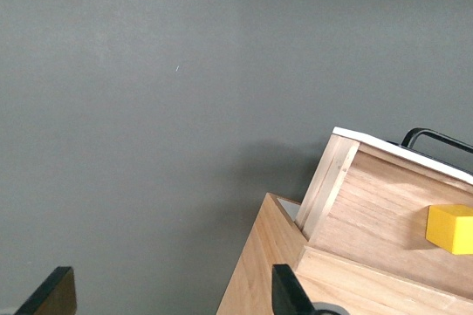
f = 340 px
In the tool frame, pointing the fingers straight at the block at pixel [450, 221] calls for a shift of 32.5 centimeters right and 3.6 centimeters down.
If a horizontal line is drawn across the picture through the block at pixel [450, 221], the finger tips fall below it.
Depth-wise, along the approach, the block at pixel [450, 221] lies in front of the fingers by 25.0 centimeters.
